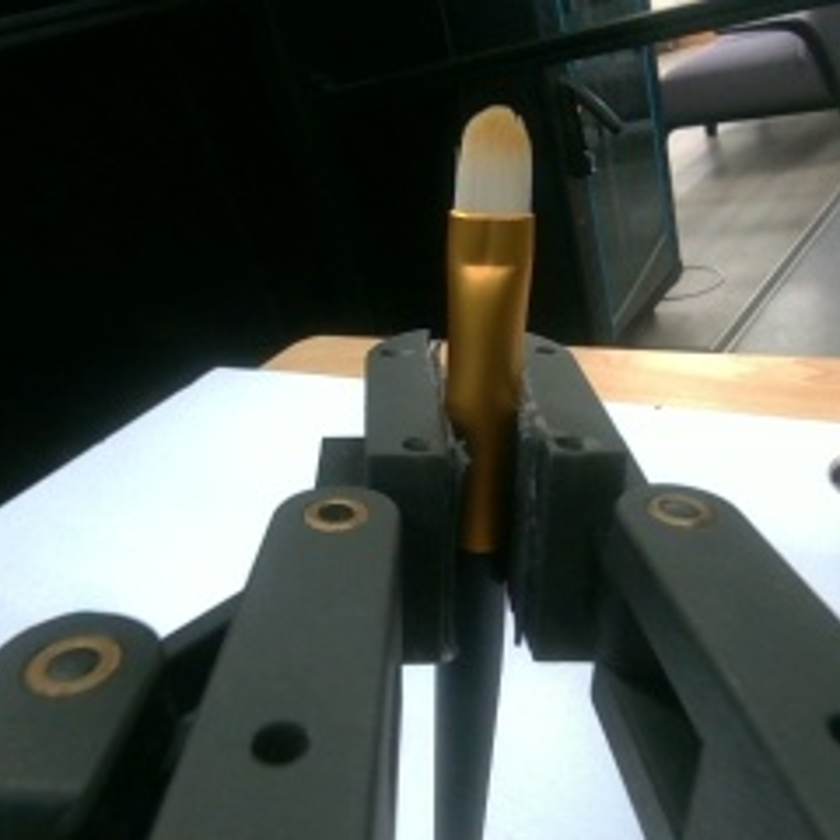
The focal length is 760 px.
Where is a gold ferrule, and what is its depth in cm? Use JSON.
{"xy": [488, 243], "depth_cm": 9.4}
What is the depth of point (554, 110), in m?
1.414
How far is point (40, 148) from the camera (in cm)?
114.9
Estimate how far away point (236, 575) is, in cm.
39.5
